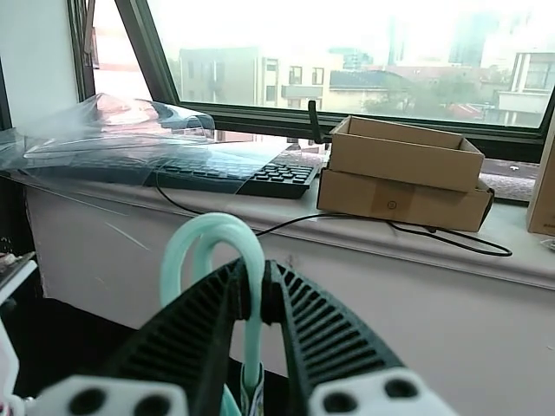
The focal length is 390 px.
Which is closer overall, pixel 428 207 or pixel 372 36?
pixel 428 207

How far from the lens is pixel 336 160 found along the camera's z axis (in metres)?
0.463

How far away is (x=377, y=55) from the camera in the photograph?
0.776 metres

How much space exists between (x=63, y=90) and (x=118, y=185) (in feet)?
1.013

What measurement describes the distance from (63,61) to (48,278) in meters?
0.419

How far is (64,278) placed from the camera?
2.385 ft

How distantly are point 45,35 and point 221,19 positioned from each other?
345 mm

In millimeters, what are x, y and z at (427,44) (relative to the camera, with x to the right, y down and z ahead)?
(284, -296, 741)

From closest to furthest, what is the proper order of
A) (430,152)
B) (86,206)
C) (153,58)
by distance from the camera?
(430,152) → (86,206) → (153,58)

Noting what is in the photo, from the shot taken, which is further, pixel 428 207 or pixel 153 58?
pixel 153 58

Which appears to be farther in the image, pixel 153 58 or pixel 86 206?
pixel 153 58

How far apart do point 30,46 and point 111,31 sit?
0.630 ft

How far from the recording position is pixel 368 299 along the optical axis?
0.504 metres

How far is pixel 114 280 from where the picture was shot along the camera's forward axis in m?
0.684

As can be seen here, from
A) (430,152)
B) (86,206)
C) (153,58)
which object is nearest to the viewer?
(430,152)

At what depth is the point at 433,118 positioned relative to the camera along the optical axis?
78.5 centimetres

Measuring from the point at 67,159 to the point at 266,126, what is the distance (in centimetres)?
39.9

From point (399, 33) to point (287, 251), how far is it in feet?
1.641

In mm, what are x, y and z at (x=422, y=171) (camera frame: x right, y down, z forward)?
(163, -35, 438)

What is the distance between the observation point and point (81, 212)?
651 mm

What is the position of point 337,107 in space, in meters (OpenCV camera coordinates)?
(0.133, -0.203, 0.842)

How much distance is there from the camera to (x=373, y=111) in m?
0.819

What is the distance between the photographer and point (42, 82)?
0.739 metres
